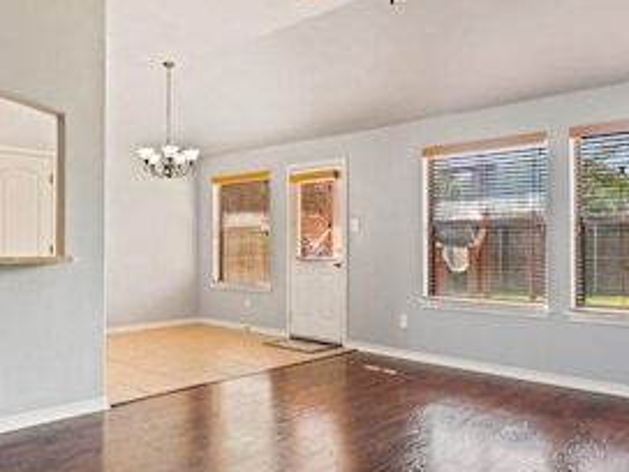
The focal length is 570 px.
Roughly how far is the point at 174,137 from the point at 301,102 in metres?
2.30

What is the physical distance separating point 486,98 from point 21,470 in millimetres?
4286

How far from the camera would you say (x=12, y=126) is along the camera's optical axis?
5.15 meters

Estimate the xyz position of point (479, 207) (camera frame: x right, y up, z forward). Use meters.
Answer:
(1.49, 0.26, 5.11)

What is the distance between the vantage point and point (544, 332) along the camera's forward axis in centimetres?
458

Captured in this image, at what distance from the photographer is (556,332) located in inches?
178

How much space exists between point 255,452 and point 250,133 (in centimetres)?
454

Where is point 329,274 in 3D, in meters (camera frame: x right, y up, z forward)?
(0.17, -0.44, 6.40)

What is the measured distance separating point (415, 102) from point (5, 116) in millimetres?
3693

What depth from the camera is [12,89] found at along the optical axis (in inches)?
132

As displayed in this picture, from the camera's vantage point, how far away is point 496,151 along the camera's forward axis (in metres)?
4.98

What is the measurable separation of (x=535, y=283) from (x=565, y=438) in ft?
5.68

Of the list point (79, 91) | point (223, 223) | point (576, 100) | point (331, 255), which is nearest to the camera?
point (79, 91)

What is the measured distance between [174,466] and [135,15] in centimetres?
326

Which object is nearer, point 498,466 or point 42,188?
point 498,466

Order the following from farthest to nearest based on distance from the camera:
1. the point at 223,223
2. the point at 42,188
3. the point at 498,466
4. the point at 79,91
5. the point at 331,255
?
the point at 223,223
the point at 331,255
the point at 42,188
the point at 79,91
the point at 498,466

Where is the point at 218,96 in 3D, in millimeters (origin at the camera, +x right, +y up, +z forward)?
(-1052, 1528, 6232)

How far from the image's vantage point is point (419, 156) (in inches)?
216

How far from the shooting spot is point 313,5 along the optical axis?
13.8 ft

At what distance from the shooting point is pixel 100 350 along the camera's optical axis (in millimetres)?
3782

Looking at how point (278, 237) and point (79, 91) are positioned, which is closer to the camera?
point (79, 91)

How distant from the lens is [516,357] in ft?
15.5

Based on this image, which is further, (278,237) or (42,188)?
(278,237)
